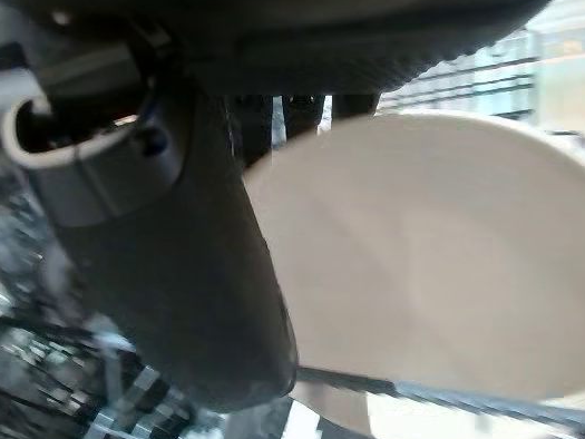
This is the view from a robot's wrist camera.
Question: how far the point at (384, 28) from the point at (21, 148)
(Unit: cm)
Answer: About 5.6 cm.

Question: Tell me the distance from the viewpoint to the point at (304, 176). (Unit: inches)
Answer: About 5.4 in.

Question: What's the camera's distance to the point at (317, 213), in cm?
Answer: About 14.0 cm.

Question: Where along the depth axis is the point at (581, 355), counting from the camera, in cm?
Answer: About 14.6 cm.

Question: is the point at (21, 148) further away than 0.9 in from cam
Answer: Yes.

